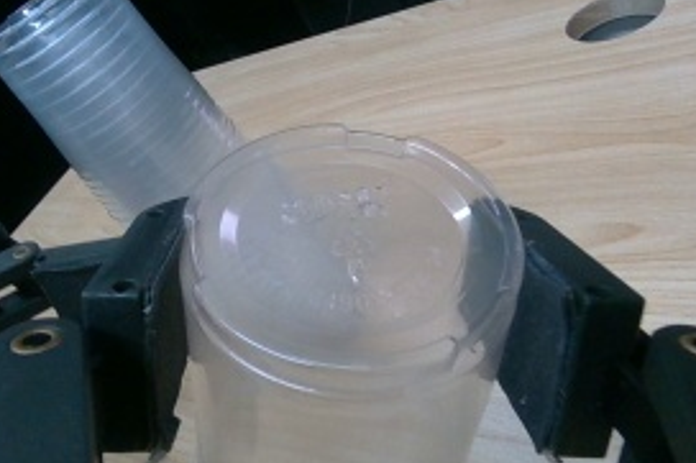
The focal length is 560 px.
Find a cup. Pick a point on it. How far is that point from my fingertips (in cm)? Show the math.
Where the fingertips would meet: pixel (322, 249), depth ≈ 11.2 cm
Cup: pixel (351, 257), depth ≈ 8.5 cm
Ahead = object depth − fingertip depth = 8.5 − 11.2 = -2.7 cm
Right of the fingertips ≈ 0.2 cm
Down from the fingertips ≈ 0.0 cm
Total distance = √(ahead² + right² + down²) = √((-2.7)² + 0.2² + 0.0²) = 2.7 cm
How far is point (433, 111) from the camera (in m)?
0.350
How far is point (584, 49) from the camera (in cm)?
31.5
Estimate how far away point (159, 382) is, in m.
0.077
